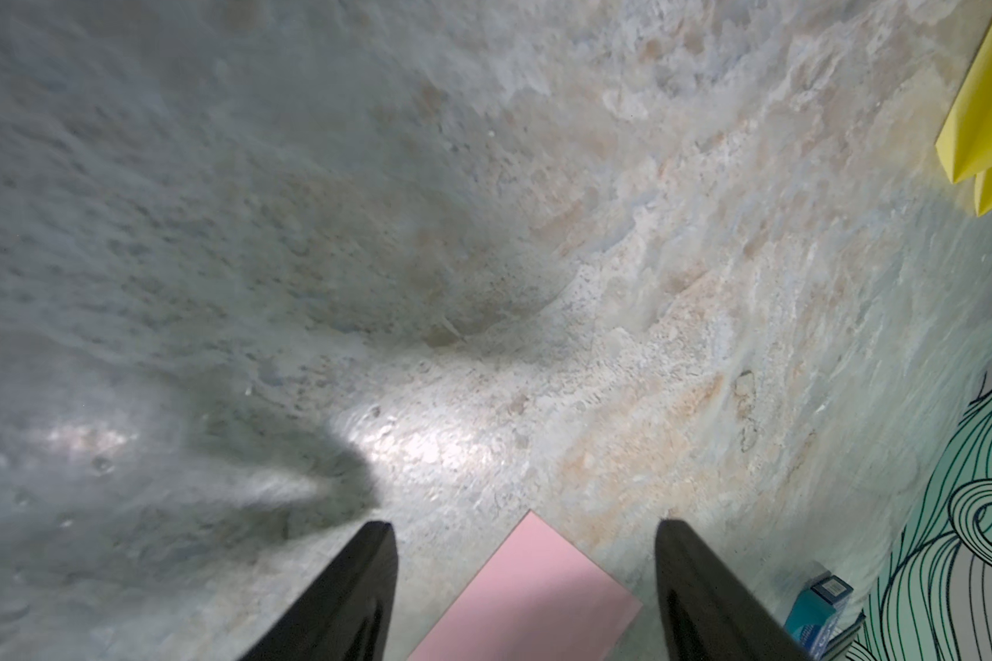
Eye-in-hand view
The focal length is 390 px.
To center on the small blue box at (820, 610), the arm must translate right.
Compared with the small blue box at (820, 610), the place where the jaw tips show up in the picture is higher.
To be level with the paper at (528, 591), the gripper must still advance 0.03 m.
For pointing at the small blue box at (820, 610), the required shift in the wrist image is down.
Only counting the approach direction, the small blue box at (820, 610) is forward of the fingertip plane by 0.15 m.
